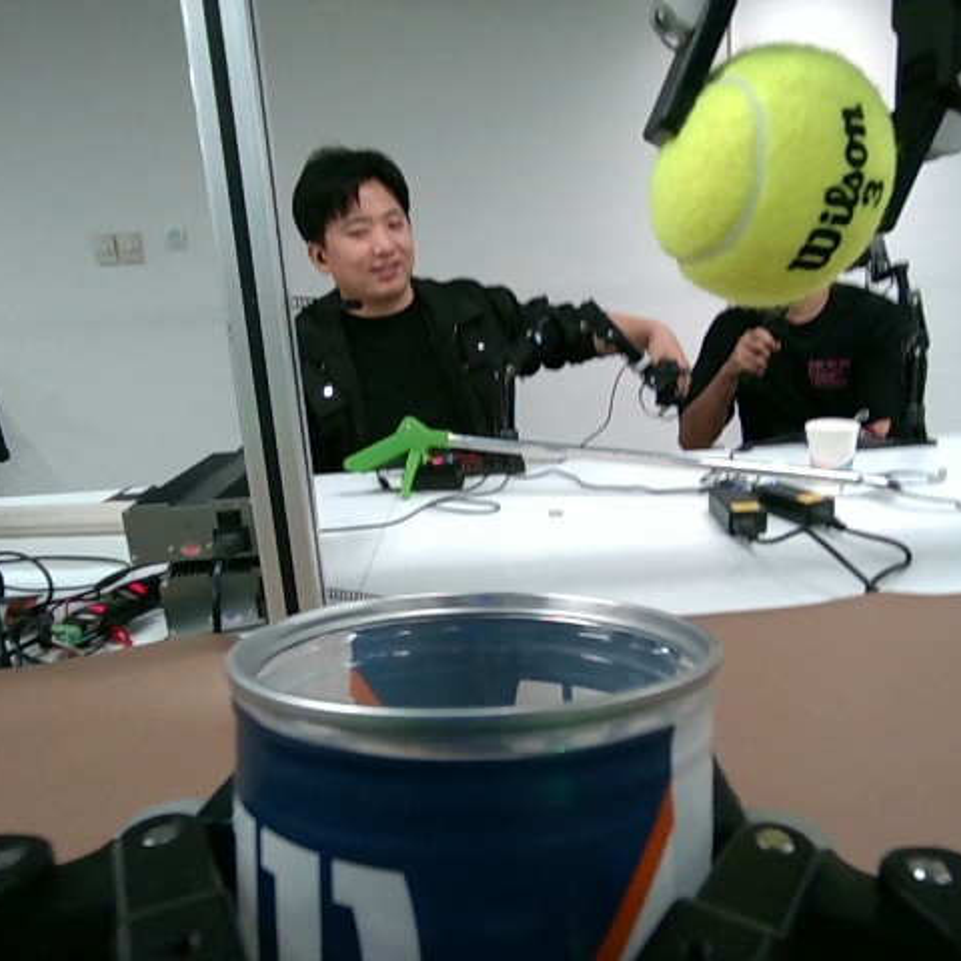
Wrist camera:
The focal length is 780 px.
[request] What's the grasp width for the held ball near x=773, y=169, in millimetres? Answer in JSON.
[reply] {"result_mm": 84}
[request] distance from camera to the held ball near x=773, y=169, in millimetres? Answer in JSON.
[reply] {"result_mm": 278}
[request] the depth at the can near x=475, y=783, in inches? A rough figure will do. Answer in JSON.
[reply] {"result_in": 3}
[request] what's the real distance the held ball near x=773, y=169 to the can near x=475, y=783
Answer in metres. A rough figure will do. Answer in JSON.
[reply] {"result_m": 0.26}
